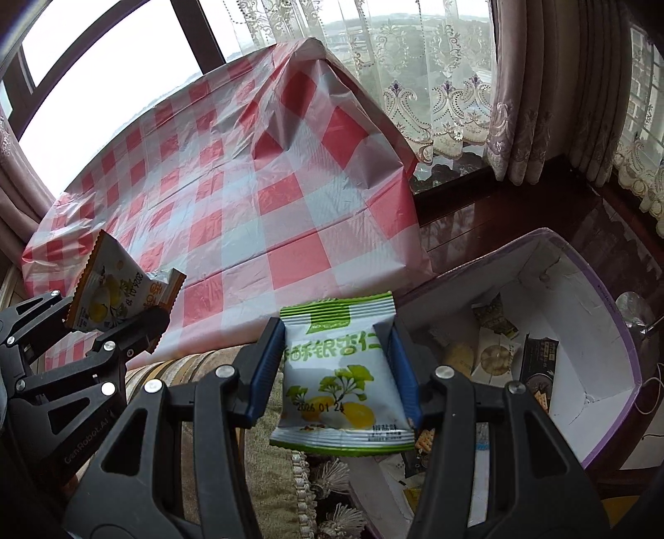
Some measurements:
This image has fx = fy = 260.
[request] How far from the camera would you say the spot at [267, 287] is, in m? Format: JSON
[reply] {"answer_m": 0.230}
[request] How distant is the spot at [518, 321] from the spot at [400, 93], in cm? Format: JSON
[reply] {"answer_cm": 85.0}
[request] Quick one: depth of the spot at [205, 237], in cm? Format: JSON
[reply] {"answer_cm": 30.0}
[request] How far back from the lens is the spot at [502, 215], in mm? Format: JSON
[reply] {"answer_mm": 951}
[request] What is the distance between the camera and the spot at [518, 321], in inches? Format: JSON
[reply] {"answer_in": 10.8}
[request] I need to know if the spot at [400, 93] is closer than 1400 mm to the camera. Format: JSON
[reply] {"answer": true}
